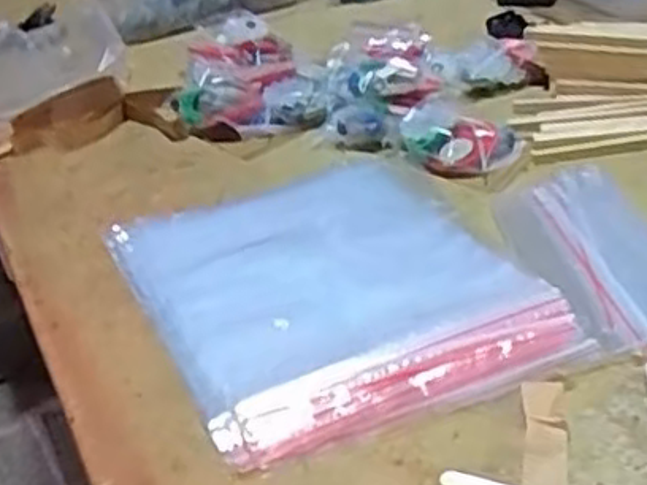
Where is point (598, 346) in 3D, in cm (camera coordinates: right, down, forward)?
(13.3, 5.0, 44.9)

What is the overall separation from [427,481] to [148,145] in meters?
0.446

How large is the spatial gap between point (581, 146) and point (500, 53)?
16.7 cm

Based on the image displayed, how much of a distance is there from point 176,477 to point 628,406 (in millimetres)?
204

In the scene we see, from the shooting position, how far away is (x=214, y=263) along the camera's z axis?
22.61 inches

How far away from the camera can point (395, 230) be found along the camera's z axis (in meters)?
0.588

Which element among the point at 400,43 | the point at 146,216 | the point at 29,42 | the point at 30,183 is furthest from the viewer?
the point at 29,42

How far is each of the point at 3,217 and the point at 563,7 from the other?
25.37 inches

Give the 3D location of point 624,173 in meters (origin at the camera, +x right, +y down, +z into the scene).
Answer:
(0.197, -0.045, 0.607)

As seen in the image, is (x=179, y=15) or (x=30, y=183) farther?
(x=179, y=15)

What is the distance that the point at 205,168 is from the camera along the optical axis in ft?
2.335

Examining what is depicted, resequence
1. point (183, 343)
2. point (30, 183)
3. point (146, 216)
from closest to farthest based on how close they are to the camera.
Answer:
1. point (183, 343)
2. point (146, 216)
3. point (30, 183)

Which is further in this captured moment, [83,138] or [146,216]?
[83,138]

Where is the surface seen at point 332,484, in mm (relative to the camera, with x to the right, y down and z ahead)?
(4, 103, 406)

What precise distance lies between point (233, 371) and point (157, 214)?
0.213 meters

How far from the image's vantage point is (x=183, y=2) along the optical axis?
1.044 metres

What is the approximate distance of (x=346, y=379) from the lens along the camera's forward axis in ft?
1.449

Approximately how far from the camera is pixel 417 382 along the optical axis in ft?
1.447

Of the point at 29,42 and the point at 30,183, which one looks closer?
the point at 30,183

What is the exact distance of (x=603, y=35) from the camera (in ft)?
2.396

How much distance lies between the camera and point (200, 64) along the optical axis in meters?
0.856

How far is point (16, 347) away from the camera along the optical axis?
1.694 m

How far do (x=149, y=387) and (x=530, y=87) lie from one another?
1.427 feet
